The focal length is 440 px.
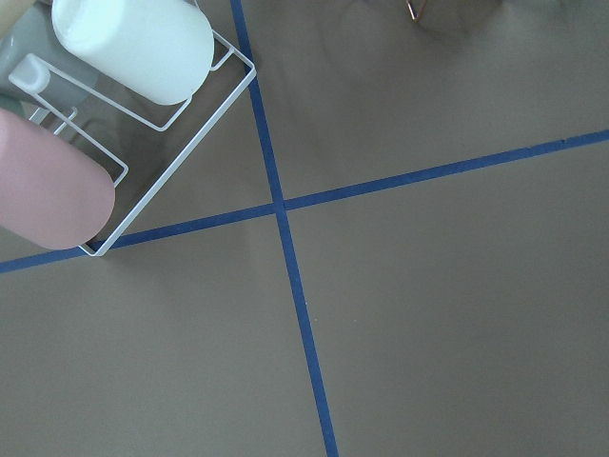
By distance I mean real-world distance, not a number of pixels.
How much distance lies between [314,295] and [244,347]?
79 millimetres

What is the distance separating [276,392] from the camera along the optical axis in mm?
394

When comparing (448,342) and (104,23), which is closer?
(104,23)

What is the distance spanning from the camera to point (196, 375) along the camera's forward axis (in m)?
0.397

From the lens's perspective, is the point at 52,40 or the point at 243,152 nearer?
the point at 52,40

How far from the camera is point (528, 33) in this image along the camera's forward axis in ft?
1.342

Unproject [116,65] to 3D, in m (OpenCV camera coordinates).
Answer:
(-0.118, -0.104, 0.276)

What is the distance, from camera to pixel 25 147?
0.863 ft

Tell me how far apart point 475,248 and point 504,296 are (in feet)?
0.164

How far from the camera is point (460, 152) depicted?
0.404m

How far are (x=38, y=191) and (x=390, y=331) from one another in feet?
0.966

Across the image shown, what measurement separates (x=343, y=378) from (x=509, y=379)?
0.146m

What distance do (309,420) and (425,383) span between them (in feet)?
0.354

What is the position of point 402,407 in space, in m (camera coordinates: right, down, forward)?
(0.087, 0.156, 0.391)

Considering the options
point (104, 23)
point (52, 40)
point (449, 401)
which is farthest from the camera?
point (449, 401)

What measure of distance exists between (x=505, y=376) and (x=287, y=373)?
0.632 feet

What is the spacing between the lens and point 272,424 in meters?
0.393

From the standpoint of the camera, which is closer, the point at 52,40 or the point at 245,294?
the point at 52,40

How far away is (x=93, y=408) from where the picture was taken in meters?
0.397

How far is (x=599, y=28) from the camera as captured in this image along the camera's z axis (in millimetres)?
408

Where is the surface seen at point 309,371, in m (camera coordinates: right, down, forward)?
(0.004, 0.125, 0.395)

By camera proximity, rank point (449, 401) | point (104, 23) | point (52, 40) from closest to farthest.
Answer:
point (104, 23)
point (52, 40)
point (449, 401)

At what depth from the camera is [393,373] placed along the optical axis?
393 mm
